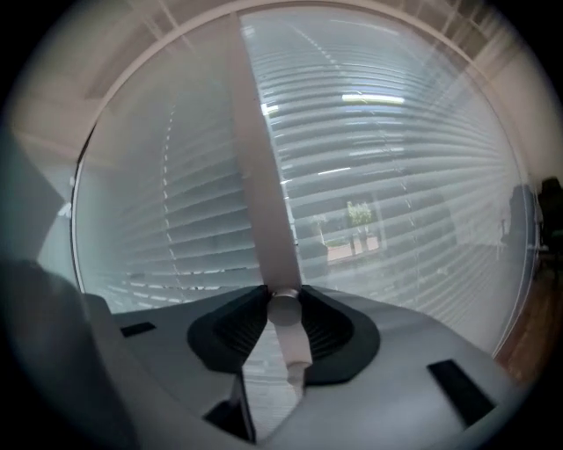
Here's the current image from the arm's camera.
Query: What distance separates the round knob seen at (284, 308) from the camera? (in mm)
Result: about 96 mm
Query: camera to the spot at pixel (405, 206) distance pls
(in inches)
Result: about 5.0 in
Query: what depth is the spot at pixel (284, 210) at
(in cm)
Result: about 11.0 cm
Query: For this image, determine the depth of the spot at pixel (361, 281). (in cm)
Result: about 13.1 cm
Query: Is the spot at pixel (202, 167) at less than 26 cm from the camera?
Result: yep
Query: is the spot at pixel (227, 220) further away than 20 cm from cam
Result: nope
